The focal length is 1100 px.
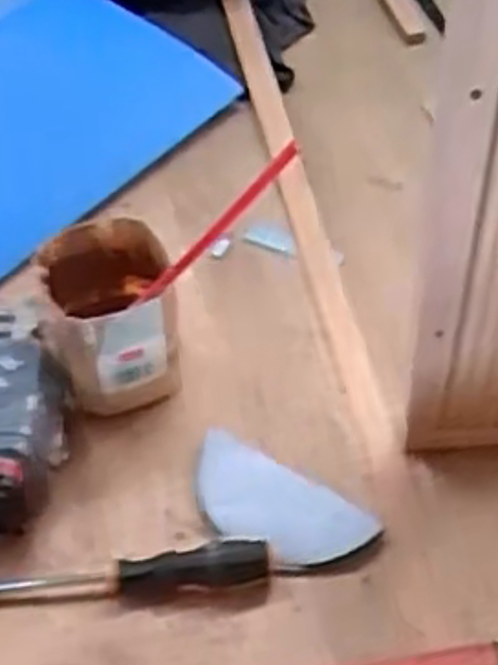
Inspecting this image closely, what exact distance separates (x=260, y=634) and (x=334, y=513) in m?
0.078

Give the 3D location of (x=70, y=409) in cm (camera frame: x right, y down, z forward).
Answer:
(-10.6, 4.6, 67.1)

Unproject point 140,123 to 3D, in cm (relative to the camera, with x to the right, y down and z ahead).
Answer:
(-8.6, -16.6, 87.0)

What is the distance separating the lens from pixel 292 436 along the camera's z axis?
0.677 meters

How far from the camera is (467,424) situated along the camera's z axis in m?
0.642

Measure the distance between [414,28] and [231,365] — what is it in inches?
14.51

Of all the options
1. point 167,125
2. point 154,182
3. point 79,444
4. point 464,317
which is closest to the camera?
point 464,317

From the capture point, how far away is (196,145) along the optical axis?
81.2cm

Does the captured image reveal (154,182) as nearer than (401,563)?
No

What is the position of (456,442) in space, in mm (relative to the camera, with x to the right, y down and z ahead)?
(124, 65, 652)

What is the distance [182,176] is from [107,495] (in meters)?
0.252

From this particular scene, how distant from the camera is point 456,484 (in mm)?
648

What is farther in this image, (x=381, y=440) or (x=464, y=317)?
(x=381, y=440)

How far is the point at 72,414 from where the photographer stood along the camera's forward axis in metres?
0.670

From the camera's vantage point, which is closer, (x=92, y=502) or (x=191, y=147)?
(x=92, y=502)

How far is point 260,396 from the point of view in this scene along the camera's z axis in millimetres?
693

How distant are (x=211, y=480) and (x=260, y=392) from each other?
77mm

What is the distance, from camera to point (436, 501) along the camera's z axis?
25.33 inches

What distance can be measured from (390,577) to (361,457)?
8.1 centimetres

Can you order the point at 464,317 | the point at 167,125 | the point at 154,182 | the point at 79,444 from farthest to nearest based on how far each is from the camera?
the point at 167,125 > the point at 154,182 > the point at 79,444 > the point at 464,317

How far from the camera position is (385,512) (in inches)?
25.22

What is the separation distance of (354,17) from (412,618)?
1.838 feet

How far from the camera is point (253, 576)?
0.599 m
